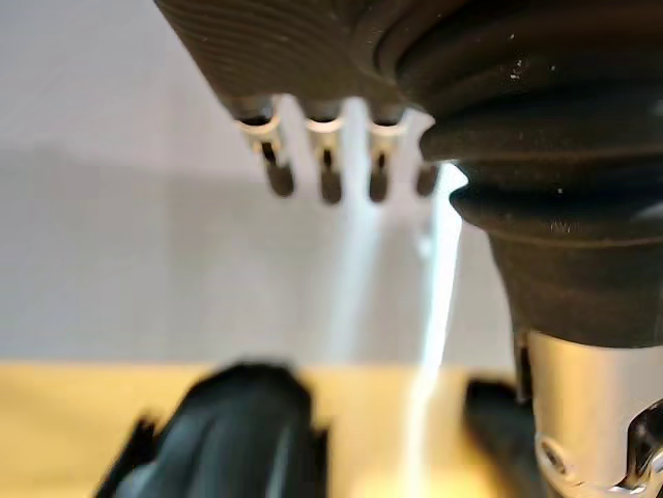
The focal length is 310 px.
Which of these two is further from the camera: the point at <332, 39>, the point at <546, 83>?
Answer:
Probably the point at <332, 39>.
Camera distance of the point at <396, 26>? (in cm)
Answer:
The camera is 5.9 centimetres from the point at <396, 26>.
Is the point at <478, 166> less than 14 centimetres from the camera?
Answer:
Yep
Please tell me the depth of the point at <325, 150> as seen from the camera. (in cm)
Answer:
That's 14.1 centimetres.
